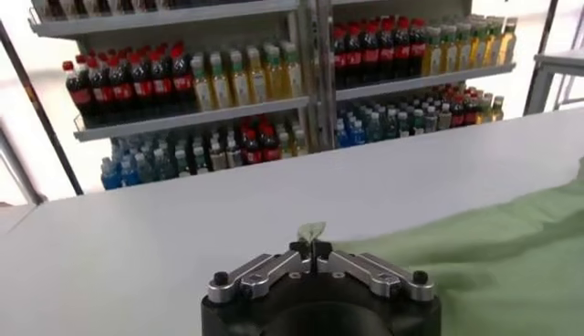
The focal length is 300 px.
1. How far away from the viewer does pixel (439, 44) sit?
126.6 centimetres.
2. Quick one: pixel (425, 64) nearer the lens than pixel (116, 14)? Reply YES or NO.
NO.
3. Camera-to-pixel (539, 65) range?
121.7 centimetres.
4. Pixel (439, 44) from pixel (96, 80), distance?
134.6 centimetres.
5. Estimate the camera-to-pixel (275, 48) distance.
114.5 centimetres.
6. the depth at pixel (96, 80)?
104.2 centimetres.
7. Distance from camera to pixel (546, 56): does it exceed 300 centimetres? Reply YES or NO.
NO.
